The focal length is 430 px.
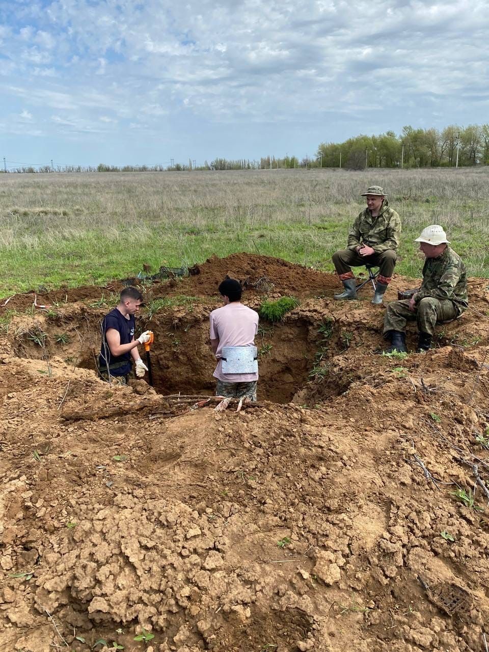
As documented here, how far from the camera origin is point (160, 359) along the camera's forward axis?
5902 millimetres

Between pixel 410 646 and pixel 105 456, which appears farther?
pixel 105 456

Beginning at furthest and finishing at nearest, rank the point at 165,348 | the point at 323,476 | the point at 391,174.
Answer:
1. the point at 391,174
2. the point at 165,348
3. the point at 323,476

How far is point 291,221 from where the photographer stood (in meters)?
12.5

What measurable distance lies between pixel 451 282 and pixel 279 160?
72.5 m

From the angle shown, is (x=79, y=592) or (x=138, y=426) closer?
(x=79, y=592)

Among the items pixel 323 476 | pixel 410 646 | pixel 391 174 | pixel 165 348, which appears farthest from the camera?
pixel 391 174

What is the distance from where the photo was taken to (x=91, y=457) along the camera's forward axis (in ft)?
9.19

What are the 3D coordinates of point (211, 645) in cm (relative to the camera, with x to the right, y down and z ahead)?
(-14, 133, 179)

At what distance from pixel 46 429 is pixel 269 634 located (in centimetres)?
212

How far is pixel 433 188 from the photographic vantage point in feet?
66.8

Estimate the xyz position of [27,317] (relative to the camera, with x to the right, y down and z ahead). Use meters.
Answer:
(-2.78, -0.11, 5.51)

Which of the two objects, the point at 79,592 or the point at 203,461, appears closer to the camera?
the point at 79,592

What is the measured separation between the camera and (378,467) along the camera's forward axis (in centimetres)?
262

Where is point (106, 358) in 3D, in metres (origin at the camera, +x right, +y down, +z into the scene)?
(-1.42, 0.33, 4.42)

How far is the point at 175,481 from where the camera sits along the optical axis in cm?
257

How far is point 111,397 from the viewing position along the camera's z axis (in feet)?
12.1

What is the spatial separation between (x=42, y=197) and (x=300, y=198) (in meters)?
12.5

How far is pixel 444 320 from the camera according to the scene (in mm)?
4727

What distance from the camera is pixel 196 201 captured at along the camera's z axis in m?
17.7

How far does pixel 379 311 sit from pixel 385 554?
3.58 m

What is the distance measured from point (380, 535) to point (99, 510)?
149 cm

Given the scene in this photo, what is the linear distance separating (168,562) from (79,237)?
9919mm
